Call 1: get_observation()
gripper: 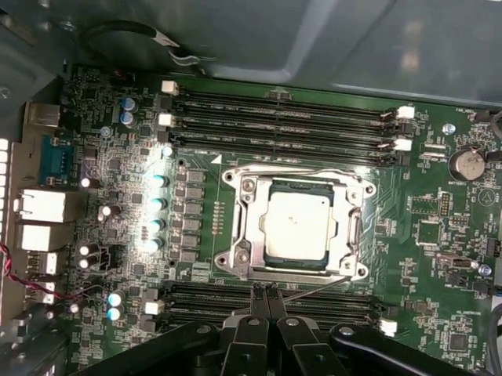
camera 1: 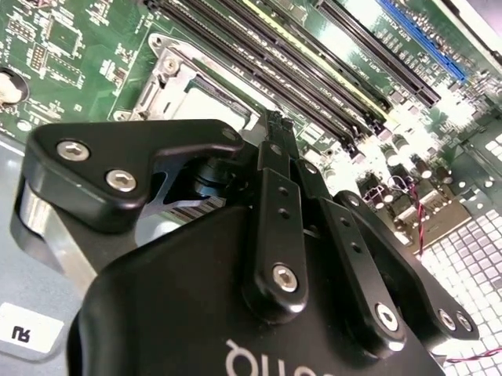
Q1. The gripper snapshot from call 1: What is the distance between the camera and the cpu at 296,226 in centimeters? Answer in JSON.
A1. {"result_cm": 20.3}

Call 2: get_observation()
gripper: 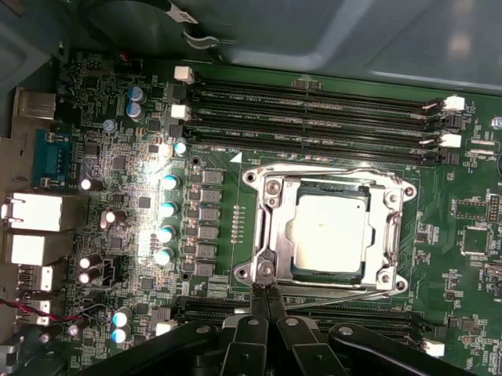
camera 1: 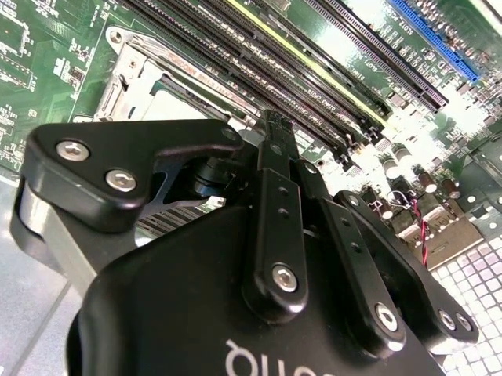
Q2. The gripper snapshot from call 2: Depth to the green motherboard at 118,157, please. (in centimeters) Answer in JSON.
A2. {"result_cm": 17.9}

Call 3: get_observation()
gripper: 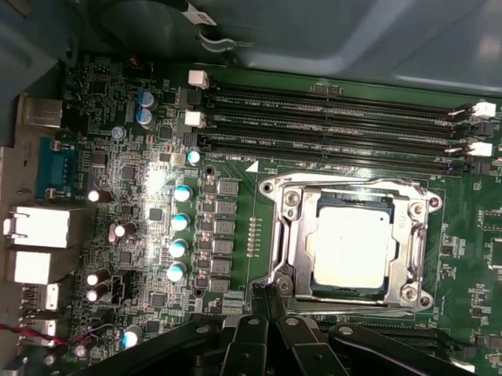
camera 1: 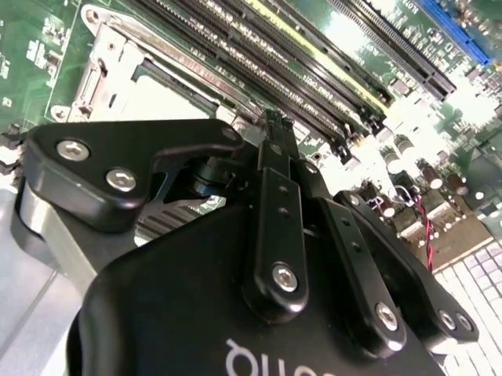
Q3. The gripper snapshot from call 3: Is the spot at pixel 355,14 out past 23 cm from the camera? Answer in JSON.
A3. {"result": false}

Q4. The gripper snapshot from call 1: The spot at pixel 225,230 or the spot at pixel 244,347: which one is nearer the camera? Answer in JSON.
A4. {"result": "spot at pixel 244,347"}

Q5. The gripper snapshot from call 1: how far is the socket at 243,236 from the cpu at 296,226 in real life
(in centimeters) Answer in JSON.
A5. {"result_cm": 3.6}

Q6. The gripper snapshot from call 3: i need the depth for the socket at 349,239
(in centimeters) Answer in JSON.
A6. {"result_cm": 16.7}

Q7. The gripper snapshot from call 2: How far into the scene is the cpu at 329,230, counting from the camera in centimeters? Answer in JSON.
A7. {"result_cm": 17.7}

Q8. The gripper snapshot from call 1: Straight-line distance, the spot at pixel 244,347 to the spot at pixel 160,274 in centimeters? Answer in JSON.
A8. {"result_cm": 13.1}

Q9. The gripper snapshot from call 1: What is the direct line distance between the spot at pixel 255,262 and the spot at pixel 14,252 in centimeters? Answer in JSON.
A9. {"result_cm": 14.1}

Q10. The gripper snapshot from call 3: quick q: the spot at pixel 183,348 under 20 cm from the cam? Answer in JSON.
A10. {"result": true}

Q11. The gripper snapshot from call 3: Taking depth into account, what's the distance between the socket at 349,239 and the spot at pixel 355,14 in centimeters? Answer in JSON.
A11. {"result_cm": 10.7}

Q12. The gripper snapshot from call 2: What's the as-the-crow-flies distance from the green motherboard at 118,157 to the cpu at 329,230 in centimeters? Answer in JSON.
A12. {"result_cm": 12.9}

